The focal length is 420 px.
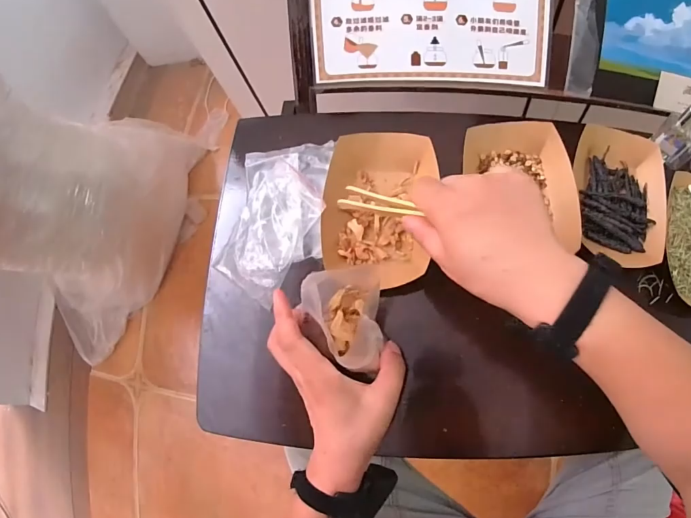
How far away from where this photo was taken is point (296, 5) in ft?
1.48

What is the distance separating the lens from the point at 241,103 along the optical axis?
82.7 centimetres

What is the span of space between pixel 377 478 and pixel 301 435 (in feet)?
0.30

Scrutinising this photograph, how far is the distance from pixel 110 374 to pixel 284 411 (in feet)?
3.21

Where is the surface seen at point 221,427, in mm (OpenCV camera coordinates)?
(-140, 183, 419)

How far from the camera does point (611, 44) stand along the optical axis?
0.38 m

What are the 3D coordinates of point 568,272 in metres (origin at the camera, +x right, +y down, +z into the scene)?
(0.145, 0.009, 0.246)

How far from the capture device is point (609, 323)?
228 millimetres

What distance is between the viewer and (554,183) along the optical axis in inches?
16.22

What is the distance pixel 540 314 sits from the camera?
25.2 cm

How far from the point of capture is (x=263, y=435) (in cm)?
41.1

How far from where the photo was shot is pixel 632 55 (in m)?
0.38

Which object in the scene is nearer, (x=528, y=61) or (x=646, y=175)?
(x=646, y=175)

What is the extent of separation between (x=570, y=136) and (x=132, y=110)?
1.43 meters

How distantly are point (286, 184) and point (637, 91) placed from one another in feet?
1.50

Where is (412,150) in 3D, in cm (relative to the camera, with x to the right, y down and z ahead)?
(7.1, -11.9, 44.4)

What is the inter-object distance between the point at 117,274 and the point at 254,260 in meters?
0.71

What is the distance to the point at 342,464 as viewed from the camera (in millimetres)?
340

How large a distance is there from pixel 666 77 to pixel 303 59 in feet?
1.57
